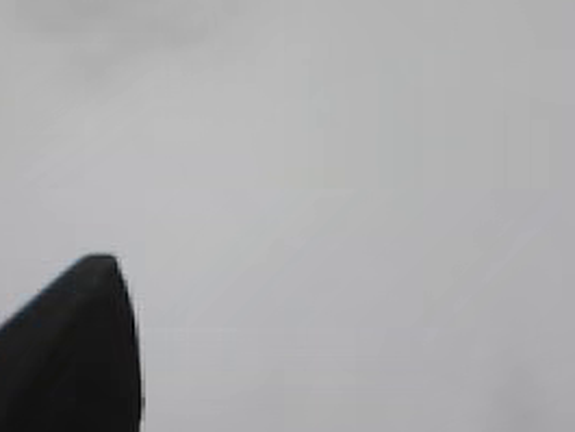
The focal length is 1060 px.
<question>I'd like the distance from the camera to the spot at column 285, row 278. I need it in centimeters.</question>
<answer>30.2 cm</answer>
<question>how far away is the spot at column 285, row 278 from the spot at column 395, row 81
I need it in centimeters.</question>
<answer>6.5 cm</answer>
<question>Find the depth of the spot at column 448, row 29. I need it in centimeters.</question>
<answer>30.7 cm</answer>
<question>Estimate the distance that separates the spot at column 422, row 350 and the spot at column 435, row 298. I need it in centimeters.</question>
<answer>1.4 cm</answer>
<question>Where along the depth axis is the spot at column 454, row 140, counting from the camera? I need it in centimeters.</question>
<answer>30.2 cm</answer>
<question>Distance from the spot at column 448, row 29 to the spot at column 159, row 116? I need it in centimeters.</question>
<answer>8.8 cm</answer>
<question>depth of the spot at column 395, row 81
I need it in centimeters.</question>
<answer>30.7 cm</answer>
